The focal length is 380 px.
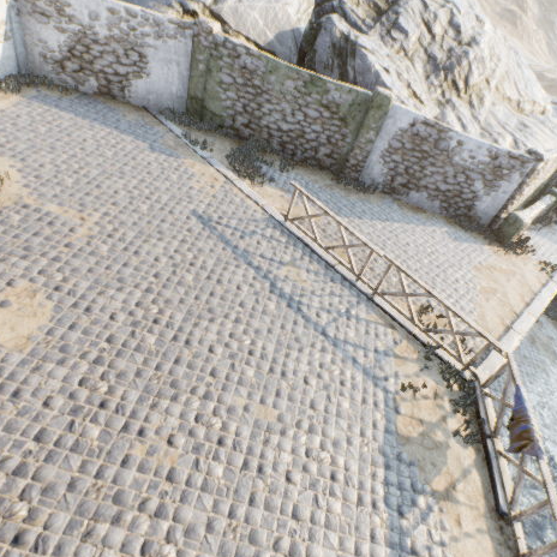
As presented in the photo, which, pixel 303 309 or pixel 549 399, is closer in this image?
pixel 303 309

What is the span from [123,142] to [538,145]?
1872 cm

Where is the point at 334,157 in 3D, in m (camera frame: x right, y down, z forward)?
(2.16, -4.51, 15.06)

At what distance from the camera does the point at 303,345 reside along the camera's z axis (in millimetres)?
8312

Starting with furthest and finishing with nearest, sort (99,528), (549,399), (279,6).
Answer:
(279,6) > (549,399) > (99,528)

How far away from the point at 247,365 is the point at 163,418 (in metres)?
1.89

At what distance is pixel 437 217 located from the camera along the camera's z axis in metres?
15.2

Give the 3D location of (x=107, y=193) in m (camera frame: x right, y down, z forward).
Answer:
(-4.47, -2.16, 10.52)

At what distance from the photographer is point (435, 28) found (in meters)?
20.1

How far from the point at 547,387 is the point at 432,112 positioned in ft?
40.8

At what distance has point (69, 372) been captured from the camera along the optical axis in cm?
648

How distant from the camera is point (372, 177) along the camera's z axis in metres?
15.2

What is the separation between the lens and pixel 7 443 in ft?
17.8

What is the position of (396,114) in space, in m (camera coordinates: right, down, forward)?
(4.12, -5.60, 13.74)

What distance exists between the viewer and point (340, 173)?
15.4 metres

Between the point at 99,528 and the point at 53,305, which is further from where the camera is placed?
the point at 53,305

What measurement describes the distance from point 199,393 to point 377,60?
49.0 feet

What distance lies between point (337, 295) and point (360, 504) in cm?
510

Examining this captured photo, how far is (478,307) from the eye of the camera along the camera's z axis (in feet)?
36.9

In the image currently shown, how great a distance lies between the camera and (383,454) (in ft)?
22.3

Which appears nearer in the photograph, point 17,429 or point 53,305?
point 17,429

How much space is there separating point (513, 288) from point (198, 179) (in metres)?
10.9

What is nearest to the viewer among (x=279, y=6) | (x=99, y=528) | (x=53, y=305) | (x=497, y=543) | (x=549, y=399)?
(x=99, y=528)
